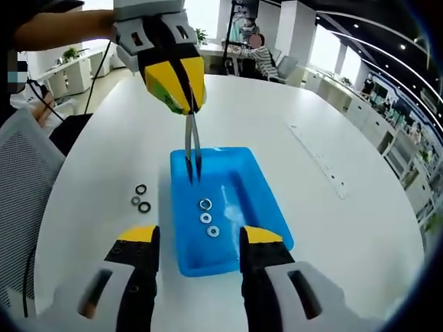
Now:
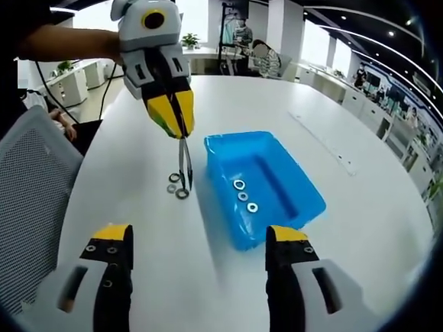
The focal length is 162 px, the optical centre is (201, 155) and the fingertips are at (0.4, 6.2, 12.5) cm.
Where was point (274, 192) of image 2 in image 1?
[243, 216]
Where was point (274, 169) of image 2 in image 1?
[248, 189]
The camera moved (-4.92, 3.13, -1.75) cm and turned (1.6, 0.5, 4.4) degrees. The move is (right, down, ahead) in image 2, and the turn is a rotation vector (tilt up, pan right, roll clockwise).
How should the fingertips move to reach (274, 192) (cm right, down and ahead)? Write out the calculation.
Match in image 1: (243, 216)
Lens distortion: too large to triangulate
Depth ≈ 23.1 cm
Right of the camera ≈ 11.5 cm
Down from the camera ≈ 5.9 cm
From the fingertips = (right, down, depth) − fingertips = (11.5, 5.9, 23.1) − (0.4, 6.2, 12.5) = (11.1, -0.3, 10.6) cm
Between the fingers? no
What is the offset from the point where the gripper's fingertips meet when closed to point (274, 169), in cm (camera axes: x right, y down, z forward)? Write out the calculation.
Match in image 1: (248, 189)
Lens distortion: too large to triangulate
Depth ≈ 25.4 cm
Right of the camera ≈ 12.4 cm
Down from the camera ≈ 2.4 cm
From the fingertips = (right, down, depth) − fingertips = (12.4, 2.4, 25.4) − (0.4, 6.2, 12.5) = (12.0, -3.8, 12.9) cm
Between the fingers? no
